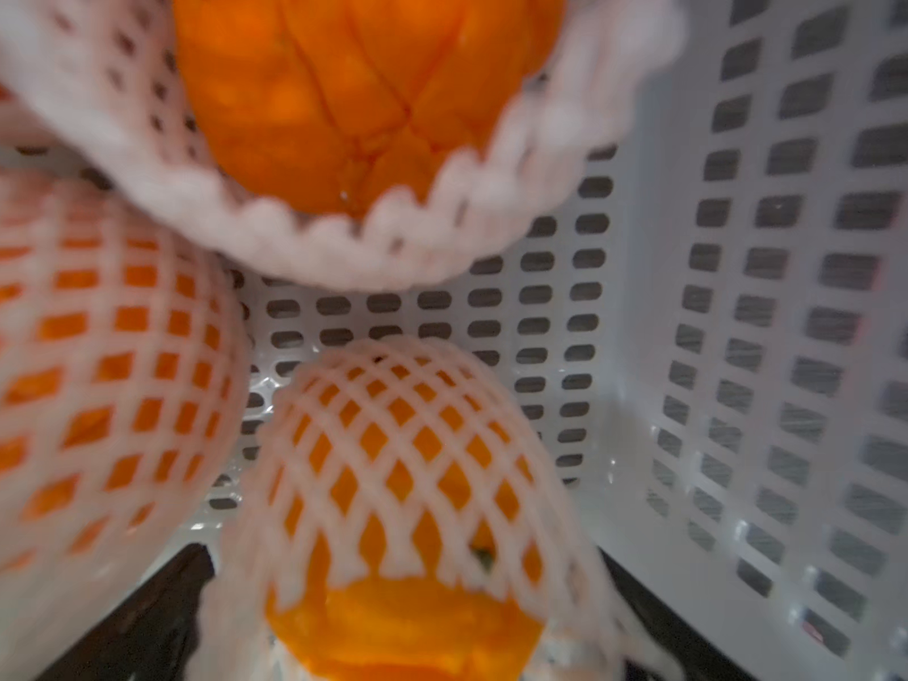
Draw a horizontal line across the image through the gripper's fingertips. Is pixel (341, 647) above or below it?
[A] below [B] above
A
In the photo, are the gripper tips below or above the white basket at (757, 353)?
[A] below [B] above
A
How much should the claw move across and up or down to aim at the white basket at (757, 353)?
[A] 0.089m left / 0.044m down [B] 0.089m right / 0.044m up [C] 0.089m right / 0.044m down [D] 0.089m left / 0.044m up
B
